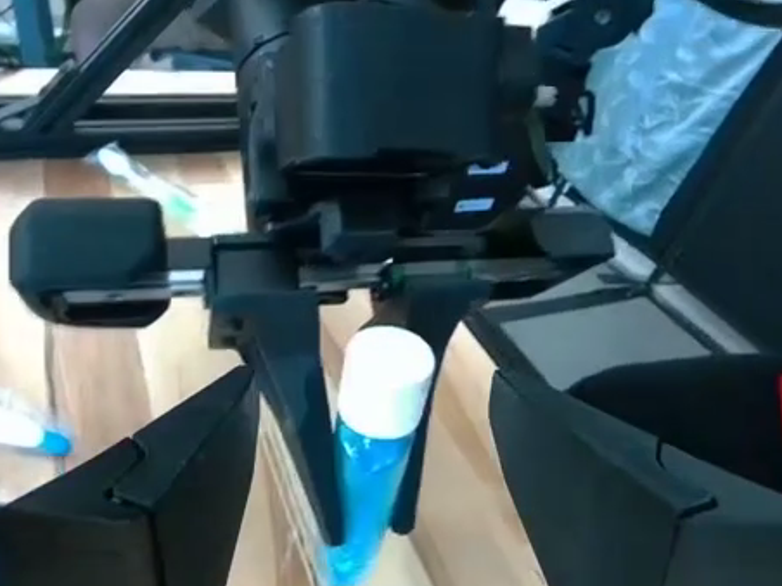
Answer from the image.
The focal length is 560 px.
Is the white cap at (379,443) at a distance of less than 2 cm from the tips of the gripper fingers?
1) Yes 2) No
2
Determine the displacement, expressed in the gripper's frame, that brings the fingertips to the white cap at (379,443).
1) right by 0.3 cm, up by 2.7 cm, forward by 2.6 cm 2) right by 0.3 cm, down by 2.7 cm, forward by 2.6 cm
2
